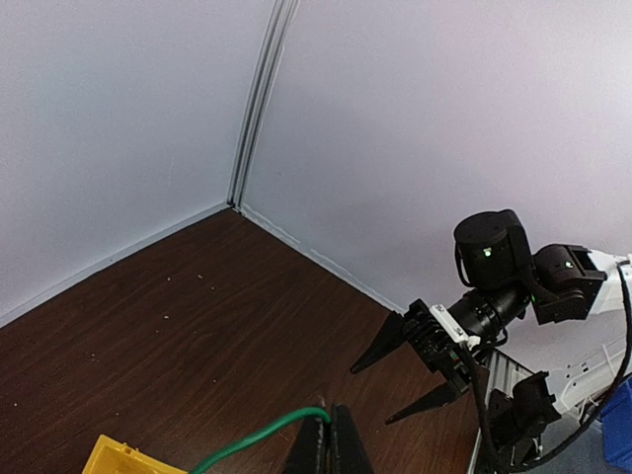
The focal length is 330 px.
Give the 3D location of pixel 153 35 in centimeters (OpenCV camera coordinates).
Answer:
(-25.9, -32.2, 38.8)

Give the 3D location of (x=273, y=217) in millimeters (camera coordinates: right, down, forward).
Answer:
(-127, -73, 809)

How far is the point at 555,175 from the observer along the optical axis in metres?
0.470

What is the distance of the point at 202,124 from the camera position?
1.972 feet

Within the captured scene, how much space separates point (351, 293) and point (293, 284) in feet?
0.392

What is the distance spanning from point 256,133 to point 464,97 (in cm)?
46.2

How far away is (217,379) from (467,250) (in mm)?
373

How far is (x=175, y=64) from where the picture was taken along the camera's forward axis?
1.508 feet

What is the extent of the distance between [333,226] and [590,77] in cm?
59.8

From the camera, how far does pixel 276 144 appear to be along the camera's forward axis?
0.721 meters

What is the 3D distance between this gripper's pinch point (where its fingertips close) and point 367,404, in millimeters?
437

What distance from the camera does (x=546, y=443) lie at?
1.555 feet

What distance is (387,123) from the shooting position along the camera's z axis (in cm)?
58.6

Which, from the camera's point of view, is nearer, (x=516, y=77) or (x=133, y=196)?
(x=516, y=77)

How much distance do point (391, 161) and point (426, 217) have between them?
0.128 meters

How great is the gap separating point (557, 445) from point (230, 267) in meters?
0.760

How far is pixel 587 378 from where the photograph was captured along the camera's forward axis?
348 millimetres

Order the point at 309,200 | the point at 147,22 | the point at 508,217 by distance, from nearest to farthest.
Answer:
the point at 508,217 → the point at 147,22 → the point at 309,200

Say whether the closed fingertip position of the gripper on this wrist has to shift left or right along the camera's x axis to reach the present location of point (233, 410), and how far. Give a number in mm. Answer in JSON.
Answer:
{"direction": "left", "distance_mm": 126}

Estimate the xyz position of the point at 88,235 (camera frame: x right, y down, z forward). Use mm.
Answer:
(-412, -21, 480)

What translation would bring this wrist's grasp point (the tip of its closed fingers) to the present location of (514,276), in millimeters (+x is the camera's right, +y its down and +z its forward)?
(190, -24, 202)

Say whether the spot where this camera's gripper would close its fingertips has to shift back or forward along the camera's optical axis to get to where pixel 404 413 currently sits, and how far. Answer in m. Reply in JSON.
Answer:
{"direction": "forward", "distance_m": 0.196}

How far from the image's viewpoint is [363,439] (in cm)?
42.7

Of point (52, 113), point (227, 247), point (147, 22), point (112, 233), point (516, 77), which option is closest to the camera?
point (52, 113)

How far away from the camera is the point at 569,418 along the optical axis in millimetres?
537

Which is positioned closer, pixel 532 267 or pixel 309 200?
pixel 532 267
